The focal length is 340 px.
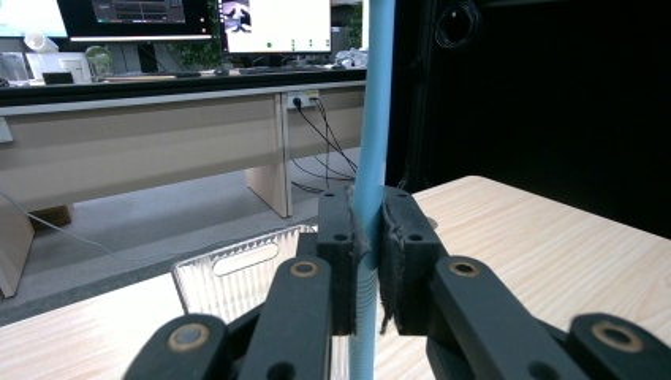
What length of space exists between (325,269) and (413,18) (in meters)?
1.512

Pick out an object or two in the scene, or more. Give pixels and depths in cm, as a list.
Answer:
- light blue stick (372,143): 9.1 cm

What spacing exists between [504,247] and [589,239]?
13.1 cm

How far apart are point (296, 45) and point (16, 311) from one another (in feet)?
5.633

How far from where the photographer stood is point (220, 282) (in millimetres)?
264

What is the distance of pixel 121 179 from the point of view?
1.406m

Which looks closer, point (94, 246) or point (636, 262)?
point (636, 262)

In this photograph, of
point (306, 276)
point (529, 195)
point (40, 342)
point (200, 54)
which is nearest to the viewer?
point (306, 276)

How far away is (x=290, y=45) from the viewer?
6.221ft

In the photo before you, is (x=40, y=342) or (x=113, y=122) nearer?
(x=40, y=342)

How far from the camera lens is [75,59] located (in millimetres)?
1425

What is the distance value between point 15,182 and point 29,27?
43.08 inches

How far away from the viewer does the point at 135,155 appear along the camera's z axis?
1.398m

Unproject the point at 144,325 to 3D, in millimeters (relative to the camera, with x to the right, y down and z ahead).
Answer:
(-191, 135, 341)

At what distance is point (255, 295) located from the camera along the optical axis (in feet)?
0.935

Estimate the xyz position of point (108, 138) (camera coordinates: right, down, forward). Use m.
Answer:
(-0.879, -0.201, 1.321)

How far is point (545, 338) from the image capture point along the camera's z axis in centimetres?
5.3

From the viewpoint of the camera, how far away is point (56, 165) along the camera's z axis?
1264 mm
